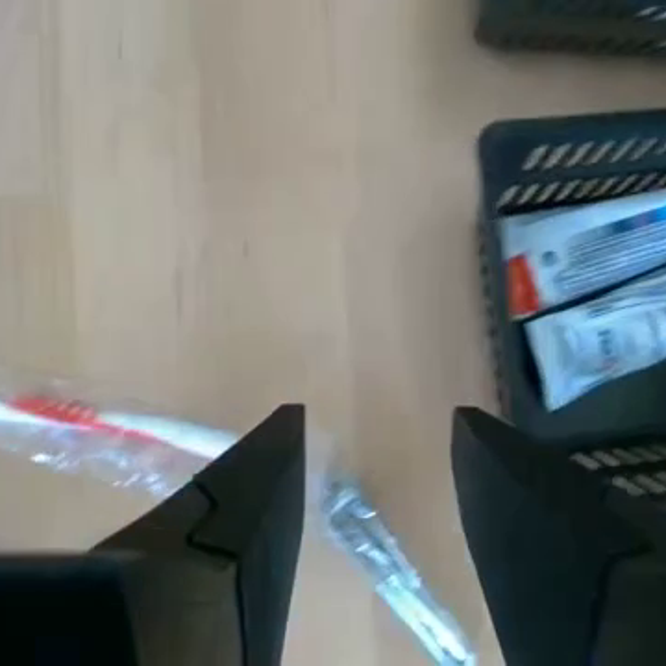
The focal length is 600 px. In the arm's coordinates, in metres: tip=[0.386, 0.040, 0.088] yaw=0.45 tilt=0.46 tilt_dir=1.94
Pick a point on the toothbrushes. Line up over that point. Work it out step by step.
Toothbrushes: at (17, 417)
Where the gripper would land: (347, 412)
Gap right in the picture: about -0.107 m
Gap up in the picture: about -0.001 m
Picture right, in the arm's axes = (cos(yaw), sin(yaw)) = (cos(0.45), sin(0.45)) = (0.900, 0.435)
Picture up, in the arm's axes = (-sin(yaw), cos(yaw)) = (-0.435, 0.900)
Move = gap right * picture right + gap up * picture up = -0.107 * (0.900, 0.435) + (-0.001) * (-0.435, 0.900) = (-0.096, -0.047) m
Goal = tip + move = (0.386, 0.040) + (-0.096, -0.047) = (0.290, -0.007) m
Distance to move = sqrt((-0.096)^2 + (-0.047)^2) = 0.107 m
Lined up to begin with (within 0.02 m)? 0.107 >= 0.02, so no
